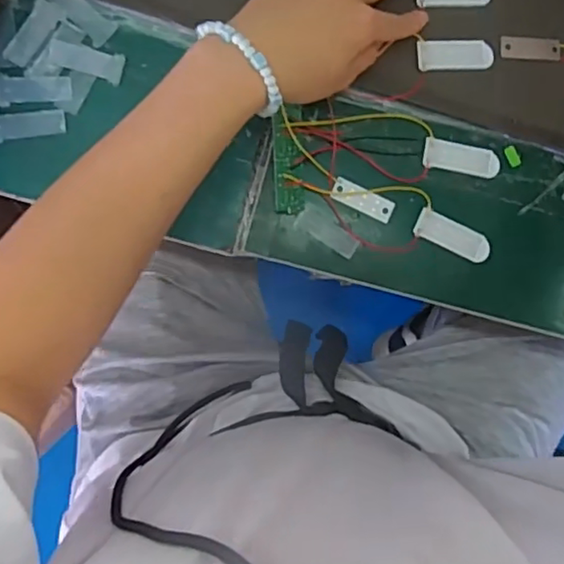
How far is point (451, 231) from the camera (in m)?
0.46
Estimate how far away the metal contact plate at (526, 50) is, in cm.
47.6
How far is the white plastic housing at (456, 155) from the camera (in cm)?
46.3
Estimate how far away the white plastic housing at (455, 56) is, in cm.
46.5
